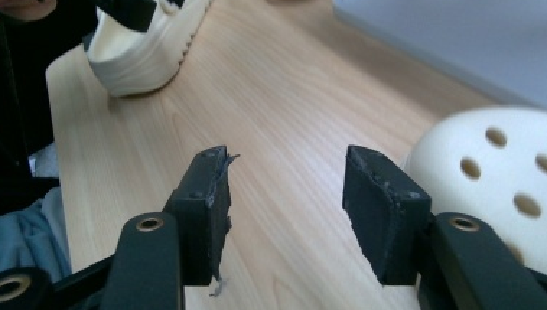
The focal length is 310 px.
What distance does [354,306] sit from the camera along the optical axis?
17.0 cm

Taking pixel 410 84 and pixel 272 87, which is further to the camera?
pixel 272 87

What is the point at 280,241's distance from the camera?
0.661ft

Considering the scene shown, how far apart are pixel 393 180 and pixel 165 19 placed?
31.4 cm

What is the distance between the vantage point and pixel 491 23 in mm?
248

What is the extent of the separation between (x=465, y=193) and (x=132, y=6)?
0.611ft

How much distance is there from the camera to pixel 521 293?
53 mm

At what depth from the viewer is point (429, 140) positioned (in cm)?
14.9

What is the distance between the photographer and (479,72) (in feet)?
0.733

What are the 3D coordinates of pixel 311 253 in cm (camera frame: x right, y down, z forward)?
(2.3, 6.0, 19.2)

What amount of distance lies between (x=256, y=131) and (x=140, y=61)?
143 millimetres

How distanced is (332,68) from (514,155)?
17.4 centimetres

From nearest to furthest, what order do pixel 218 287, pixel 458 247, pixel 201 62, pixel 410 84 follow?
pixel 458 247 → pixel 218 287 → pixel 410 84 → pixel 201 62

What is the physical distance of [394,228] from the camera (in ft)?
0.247

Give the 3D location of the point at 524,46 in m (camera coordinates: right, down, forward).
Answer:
(0.177, -0.076, 0.226)

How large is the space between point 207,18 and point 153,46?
0.372 feet

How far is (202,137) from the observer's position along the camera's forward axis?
0.273 meters

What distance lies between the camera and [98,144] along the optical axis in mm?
308

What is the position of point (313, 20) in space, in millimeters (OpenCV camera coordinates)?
(42, -139, 326)

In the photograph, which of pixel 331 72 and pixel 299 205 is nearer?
pixel 299 205

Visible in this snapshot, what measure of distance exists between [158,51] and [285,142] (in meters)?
0.170

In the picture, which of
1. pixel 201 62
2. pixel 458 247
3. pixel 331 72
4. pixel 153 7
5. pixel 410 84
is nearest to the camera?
pixel 458 247

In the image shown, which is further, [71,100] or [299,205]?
[71,100]
